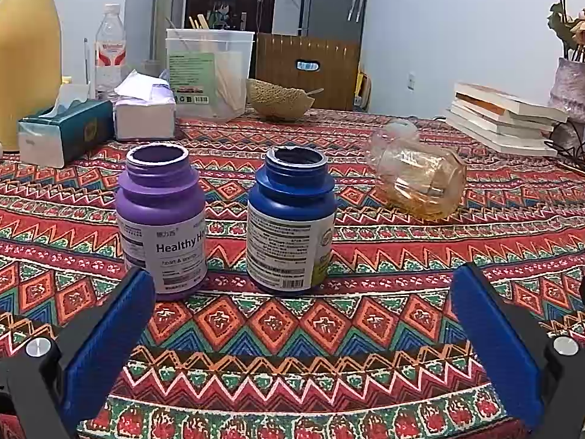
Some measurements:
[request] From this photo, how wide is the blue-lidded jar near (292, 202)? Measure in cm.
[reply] about 5.7 cm
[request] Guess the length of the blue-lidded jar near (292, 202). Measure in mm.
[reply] about 108 mm
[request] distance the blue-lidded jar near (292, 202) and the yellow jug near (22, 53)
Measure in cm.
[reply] about 47.5 cm
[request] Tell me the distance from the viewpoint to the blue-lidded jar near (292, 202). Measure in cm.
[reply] about 23.7 cm
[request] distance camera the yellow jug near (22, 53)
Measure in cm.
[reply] about 40.8 cm
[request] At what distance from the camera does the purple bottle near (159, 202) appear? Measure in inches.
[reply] about 8.3 in
